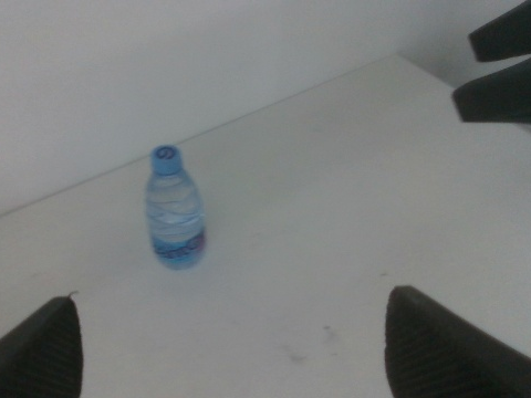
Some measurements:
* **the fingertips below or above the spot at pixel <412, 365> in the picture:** Above
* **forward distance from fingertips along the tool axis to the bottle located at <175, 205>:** 37.2 centimetres
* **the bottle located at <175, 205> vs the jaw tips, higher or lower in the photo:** Higher
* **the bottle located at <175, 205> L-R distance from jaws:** Left by 4.7 centimetres
